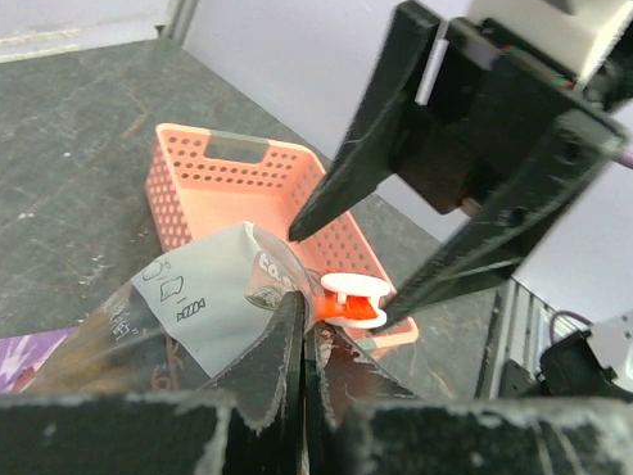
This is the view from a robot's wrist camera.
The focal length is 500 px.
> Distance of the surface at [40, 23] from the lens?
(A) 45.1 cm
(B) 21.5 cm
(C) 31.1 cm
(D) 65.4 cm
D
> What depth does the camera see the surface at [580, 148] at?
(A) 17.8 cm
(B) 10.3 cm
A
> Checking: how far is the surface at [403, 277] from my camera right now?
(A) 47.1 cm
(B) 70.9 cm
B
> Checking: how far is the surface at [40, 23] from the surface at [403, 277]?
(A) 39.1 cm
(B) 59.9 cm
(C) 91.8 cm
B
